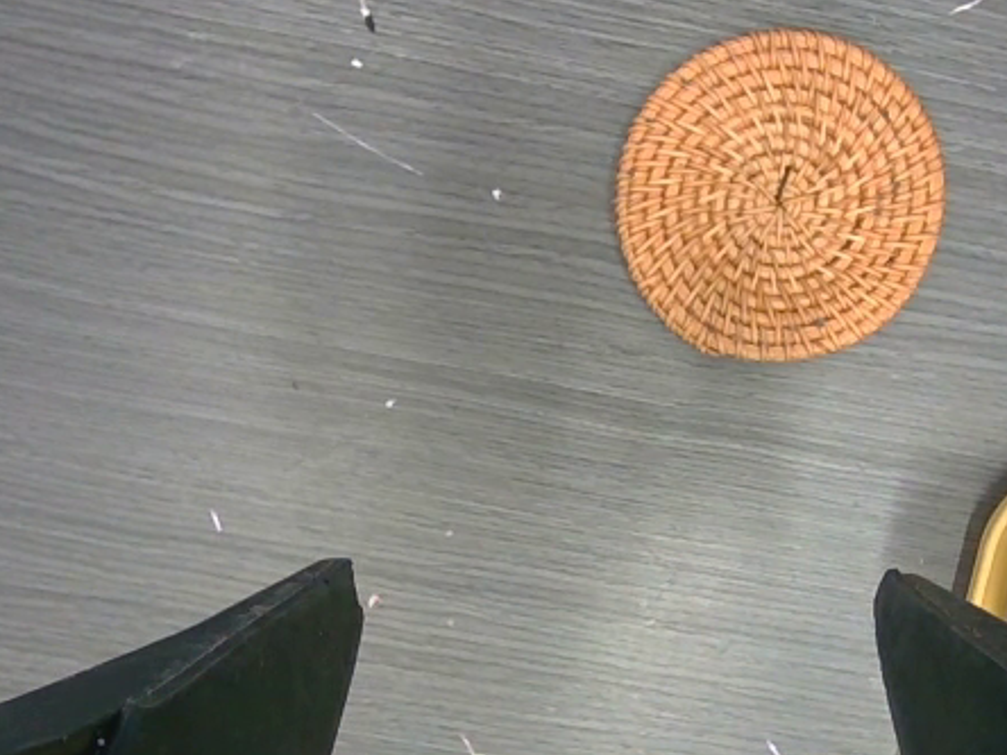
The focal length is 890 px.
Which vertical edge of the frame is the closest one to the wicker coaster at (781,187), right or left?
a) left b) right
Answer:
b
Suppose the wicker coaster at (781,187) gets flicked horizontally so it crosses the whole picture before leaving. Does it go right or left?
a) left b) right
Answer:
a
